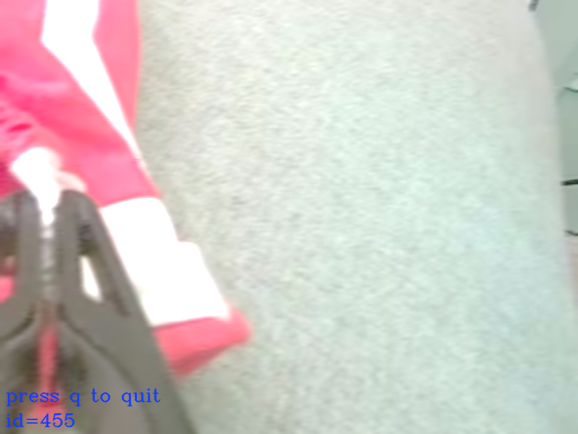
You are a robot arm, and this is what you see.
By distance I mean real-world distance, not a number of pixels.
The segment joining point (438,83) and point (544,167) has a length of 0.047 metres.
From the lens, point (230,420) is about 0.143 metres away.
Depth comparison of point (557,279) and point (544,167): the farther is point (544,167).
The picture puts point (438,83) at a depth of 0.289 metres.
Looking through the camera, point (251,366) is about 0.154 metres away.
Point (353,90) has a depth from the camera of 0.251 metres.
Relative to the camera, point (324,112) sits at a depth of 0.233 metres.
